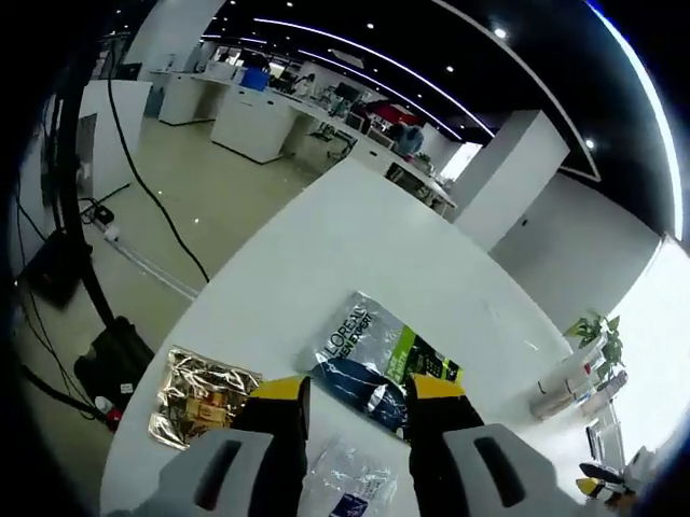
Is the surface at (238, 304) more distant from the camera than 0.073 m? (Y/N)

Y

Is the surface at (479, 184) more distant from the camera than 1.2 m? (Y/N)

Y

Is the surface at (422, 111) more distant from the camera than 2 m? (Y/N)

Y

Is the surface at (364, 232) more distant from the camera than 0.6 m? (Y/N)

N

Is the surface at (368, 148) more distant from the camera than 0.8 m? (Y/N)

Y

